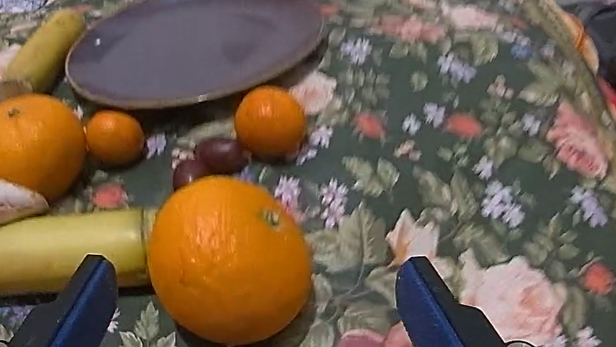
Pretend the robot grabs the purple plate at [221, 38] and brings it to the bag at [613, 26]. Does the gripper carry it left or right in the frame?
Answer: Right.
Can you tell me if the large orange at [229, 258] is narrow enough for a gripper that opens to 2.6 cm? (Y/N)
Answer: N.
The bag at [613, 26] is the goal: which vertical direction on screen gets the large orange at [229, 258] there?
Answer: Up.
When the bag at [613, 26] is moved to the large orange at [229, 258], does it go right or left in the photo?
Answer: Left.
If the large orange at [229, 258] were slid to the purple plate at [221, 38], which way would it move in the image, down or up?
Answer: Up.
